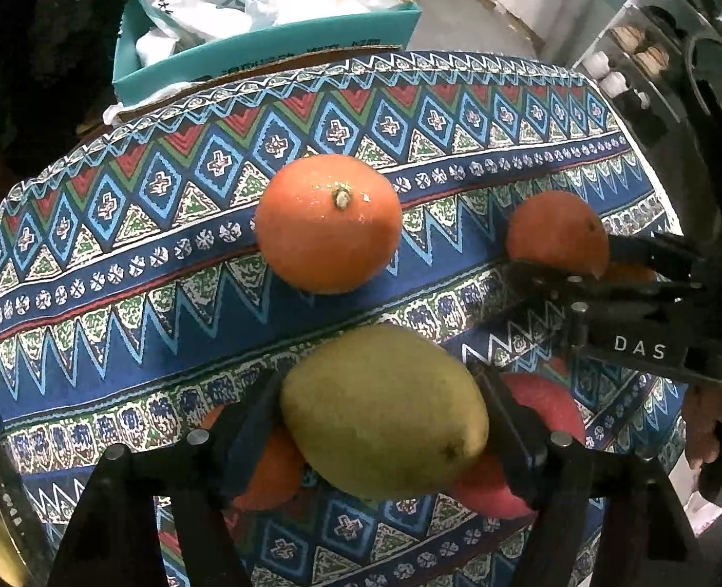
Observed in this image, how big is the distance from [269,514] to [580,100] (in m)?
0.422

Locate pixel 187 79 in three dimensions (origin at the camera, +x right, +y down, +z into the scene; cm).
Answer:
(-17.2, -20.5, 21.9)

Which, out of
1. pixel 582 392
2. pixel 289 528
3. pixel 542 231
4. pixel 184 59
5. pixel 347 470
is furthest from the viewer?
pixel 184 59

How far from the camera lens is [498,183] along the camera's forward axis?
0.193 metres

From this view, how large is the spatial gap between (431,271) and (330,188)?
8.1cm

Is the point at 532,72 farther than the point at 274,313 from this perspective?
Yes

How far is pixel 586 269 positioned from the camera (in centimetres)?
13.7

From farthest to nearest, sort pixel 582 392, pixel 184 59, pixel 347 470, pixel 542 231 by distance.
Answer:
pixel 184 59 > pixel 582 392 > pixel 542 231 > pixel 347 470

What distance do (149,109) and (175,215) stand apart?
0.192m

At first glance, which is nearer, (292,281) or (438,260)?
(292,281)

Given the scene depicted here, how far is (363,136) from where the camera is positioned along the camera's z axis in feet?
0.564

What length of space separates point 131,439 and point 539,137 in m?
0.344

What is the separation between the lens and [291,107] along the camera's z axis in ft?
0.514

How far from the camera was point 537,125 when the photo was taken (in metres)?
0.207

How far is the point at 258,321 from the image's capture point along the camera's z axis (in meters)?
0.148

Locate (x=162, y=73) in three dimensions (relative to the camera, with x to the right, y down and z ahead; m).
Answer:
(-0.189, -0.203, 0.195)

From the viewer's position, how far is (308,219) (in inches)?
4.41

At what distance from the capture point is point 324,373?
9.0 cm

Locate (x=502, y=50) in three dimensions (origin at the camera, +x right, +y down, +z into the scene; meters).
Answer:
(0.528, -0.937, 0.850)

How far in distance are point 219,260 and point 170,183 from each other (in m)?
0.056

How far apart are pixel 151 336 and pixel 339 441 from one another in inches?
4.46

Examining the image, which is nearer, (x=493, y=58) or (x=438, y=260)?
(x=438, y=260)

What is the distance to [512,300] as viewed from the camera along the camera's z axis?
17.7cm
